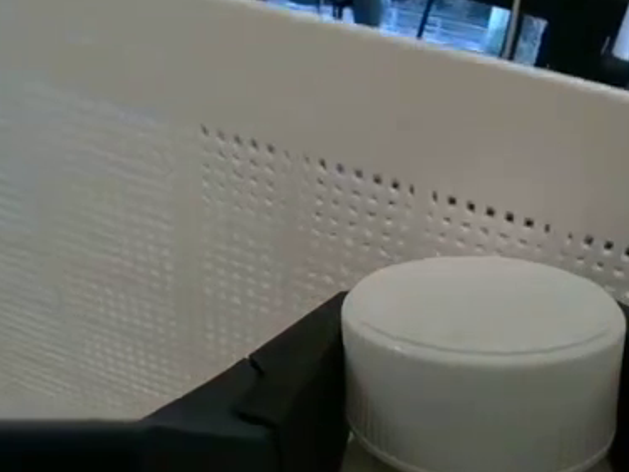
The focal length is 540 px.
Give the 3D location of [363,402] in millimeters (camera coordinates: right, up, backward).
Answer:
(8, -25, -82)

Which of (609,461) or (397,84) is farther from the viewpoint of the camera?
(397,84)

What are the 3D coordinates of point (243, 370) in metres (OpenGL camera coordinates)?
(-0.009, -0.018, -0.074)

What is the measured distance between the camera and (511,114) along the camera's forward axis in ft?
0.329

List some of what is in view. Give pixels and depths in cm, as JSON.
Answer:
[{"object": "white pill bottle", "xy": [480, 342], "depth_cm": 7.5}]

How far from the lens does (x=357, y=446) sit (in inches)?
3.25

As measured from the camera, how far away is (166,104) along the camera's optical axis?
12.4 centimetres

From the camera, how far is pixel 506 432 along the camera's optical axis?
0.072 metres

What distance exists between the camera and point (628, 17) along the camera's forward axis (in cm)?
59.6

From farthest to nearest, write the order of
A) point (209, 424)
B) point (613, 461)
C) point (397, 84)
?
1. point (397, 84)
2. point (613, 461)
3. point (209, 424)

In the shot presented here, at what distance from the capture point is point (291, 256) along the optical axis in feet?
0.432

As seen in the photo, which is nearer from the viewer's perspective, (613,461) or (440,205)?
(613,461)

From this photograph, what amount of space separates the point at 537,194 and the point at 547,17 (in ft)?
2.024

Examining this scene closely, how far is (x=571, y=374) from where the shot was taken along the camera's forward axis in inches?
2.81

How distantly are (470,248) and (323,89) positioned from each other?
46 mm

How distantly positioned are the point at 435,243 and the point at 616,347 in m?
0.049

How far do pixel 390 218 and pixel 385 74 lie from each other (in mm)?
31

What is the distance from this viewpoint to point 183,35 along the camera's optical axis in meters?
0.116
